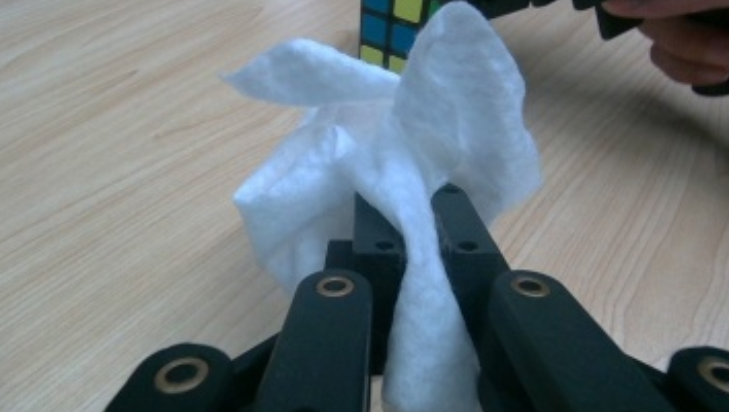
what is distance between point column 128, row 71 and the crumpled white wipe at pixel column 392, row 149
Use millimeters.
Best guess: 219 mm.
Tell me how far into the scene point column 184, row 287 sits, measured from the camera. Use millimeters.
Somewhere near 172 mm.
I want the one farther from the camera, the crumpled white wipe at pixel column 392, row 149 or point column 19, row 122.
That's point column 19, row 122.
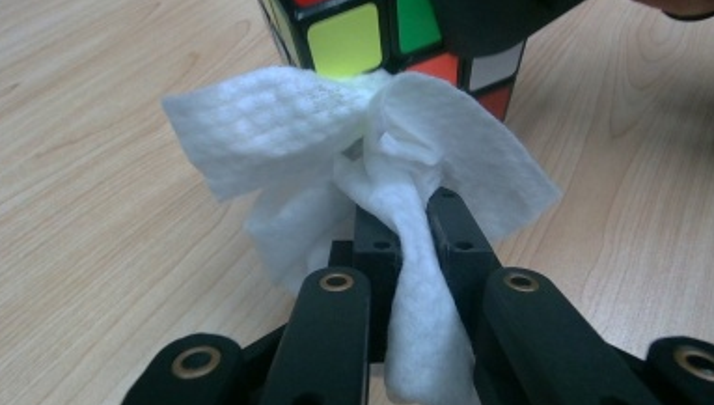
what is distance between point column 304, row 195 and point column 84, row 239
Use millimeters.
Best guess: 120 mm.
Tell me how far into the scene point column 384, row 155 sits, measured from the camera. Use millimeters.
Somewhere near 91 mm.
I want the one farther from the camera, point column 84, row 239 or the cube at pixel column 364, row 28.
That's point column 84, row 239.
